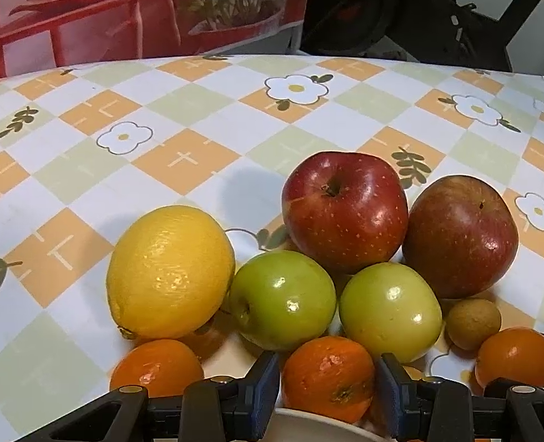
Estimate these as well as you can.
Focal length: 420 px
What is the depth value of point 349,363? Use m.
approximately 0.152m
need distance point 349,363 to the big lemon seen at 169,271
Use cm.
approximately 8.0cm
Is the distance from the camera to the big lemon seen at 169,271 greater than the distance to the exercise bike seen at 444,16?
no
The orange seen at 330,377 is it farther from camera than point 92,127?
no
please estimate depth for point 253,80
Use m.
approximately 0.368m
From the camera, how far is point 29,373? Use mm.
approximately 173mm
